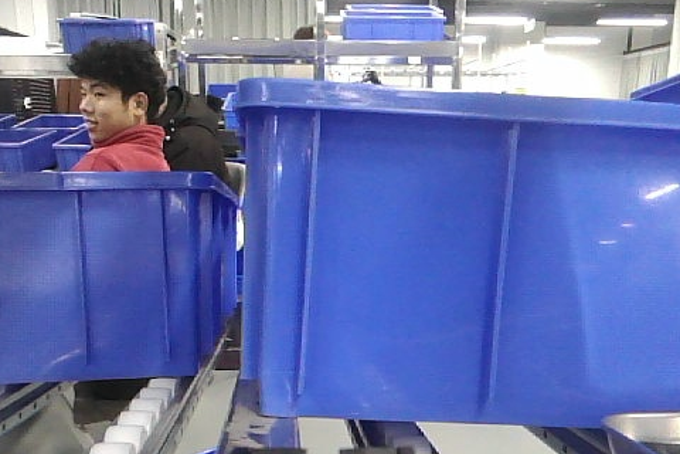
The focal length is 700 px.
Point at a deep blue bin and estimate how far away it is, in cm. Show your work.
Pixel: (465, 256)
Edge pixels: (502, 422), (513, 96)
Span in the image = √((513 - 502)² + (422 - 96)²) = 326 px
Physical span ≈ 17.6 cm
Distance = focal length × physical span / span in the image = 700 × 17.6 / 326 = 37.8 cm
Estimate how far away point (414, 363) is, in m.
0.39
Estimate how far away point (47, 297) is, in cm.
58.2
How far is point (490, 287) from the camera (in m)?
0.38
